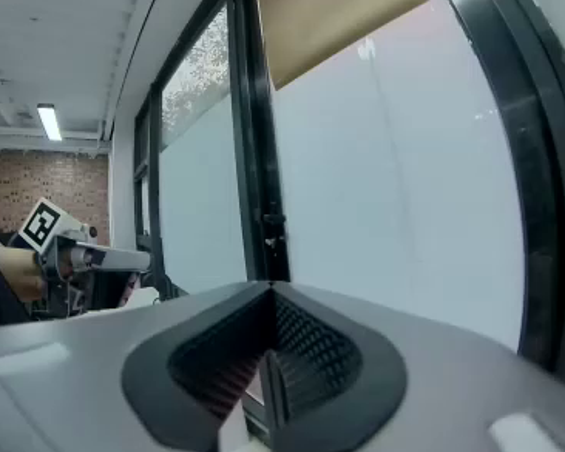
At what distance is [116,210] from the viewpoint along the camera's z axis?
113.64 inches

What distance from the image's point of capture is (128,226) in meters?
2.985

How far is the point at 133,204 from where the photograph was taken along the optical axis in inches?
117.55

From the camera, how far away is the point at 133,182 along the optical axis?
9.685 feet

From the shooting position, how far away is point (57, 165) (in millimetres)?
2869

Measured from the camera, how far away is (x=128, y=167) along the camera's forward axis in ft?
9.500

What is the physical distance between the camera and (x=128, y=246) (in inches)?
118.70

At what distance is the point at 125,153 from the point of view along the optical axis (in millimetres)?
2844
